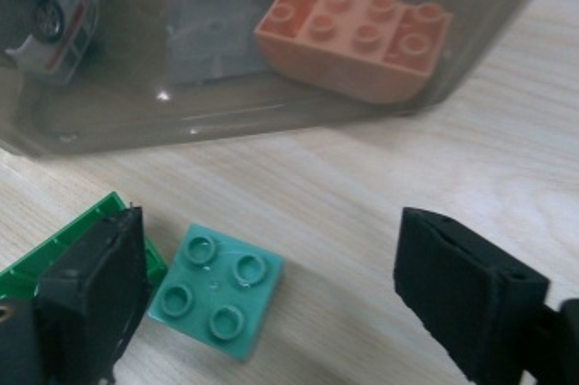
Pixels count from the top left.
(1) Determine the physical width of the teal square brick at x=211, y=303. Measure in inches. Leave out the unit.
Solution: 1.2
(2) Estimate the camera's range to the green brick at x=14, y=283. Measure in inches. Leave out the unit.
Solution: 4.5
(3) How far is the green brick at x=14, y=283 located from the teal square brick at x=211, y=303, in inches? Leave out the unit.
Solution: 2.5
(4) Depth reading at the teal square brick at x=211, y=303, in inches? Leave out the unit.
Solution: 4.3
